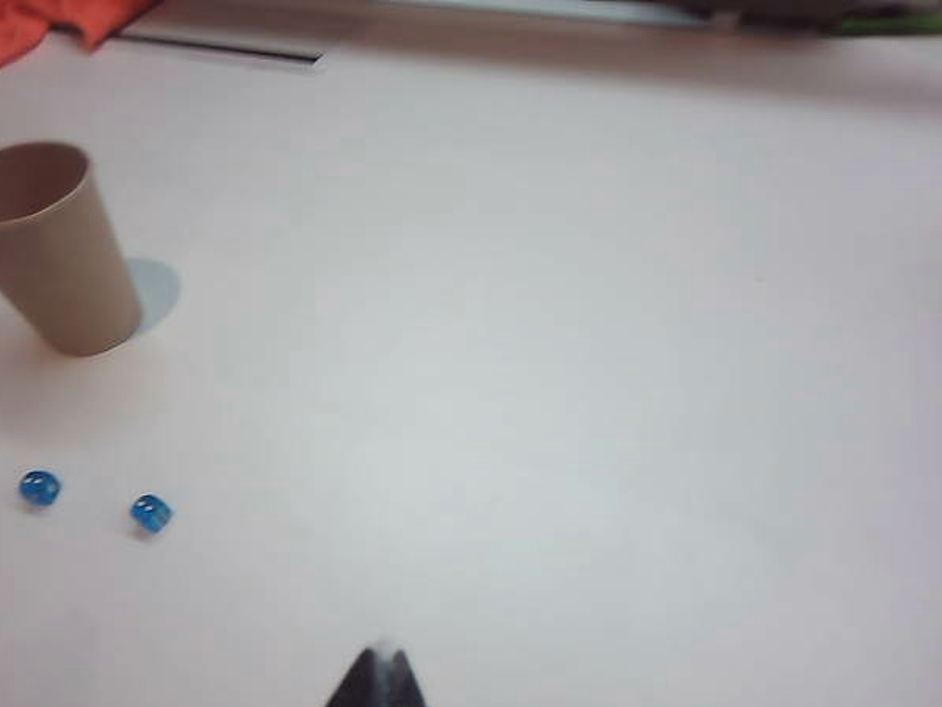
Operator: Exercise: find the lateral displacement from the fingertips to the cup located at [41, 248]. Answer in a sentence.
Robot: Lining my fingers up with the cup located at [41, 248] takes a sideways move of 18.2 centimeters left.
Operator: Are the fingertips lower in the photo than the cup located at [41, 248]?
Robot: Yes.
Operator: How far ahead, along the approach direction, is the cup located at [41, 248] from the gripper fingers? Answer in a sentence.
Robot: In the pointing direction, the distance still to close between the jaws and the cup located at [41, 248] is 24.3 centimeters.
